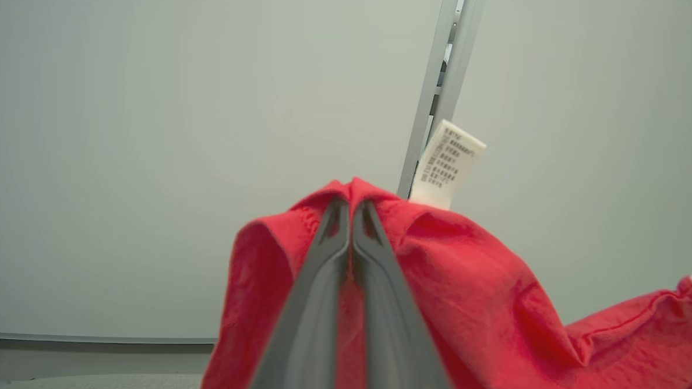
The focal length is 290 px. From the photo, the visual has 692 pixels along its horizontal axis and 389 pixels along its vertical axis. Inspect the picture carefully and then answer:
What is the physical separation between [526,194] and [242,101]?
27.02 inches

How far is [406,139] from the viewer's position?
2.009 feet

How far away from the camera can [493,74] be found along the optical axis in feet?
1.92

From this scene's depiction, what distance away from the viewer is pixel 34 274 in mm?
590

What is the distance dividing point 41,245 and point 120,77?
16.37 inches

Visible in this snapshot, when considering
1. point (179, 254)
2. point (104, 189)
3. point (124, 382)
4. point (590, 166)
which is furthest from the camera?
point (590, 166)

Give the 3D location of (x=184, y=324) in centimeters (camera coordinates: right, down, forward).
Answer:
(-40.2, 32.4, 69.6)

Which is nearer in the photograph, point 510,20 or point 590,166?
point 510,20

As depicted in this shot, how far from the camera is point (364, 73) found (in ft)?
1.80

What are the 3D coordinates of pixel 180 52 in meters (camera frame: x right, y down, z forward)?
(-0.295, -0.254, 0.485)

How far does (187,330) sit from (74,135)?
1.668 feet

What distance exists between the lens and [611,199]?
73.4 cm

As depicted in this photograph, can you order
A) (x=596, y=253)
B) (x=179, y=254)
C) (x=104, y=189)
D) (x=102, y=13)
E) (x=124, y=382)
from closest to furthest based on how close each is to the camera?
(x=124, y=382) → (x=102, y=13) → (x=104, y=189) → (x=179, y=254) → (x=596, y=253)

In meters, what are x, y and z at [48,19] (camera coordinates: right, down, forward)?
(-0.499, -0.294, 0.427)

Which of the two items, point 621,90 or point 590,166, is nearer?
point 621,90

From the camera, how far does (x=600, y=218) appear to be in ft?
2.47

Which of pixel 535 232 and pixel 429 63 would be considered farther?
pixel 535 232

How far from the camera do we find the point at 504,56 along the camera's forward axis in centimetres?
57.4

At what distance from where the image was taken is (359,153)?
0.61 metres

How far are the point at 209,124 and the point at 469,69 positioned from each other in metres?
0.53

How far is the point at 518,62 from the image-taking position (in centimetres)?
58.1

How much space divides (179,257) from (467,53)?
29.69 inches

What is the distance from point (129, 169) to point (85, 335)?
0.47m
